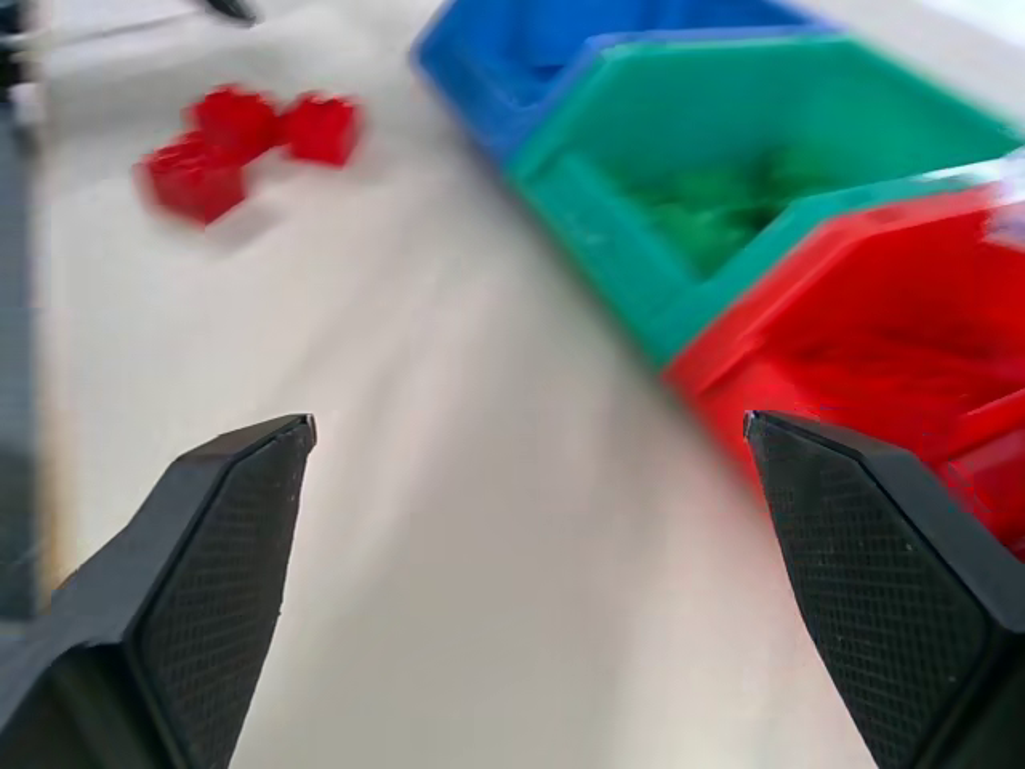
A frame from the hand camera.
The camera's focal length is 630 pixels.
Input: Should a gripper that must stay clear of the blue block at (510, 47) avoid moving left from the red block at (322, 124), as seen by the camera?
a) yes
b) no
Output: b
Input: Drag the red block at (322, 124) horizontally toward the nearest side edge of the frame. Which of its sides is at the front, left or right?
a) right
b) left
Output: b
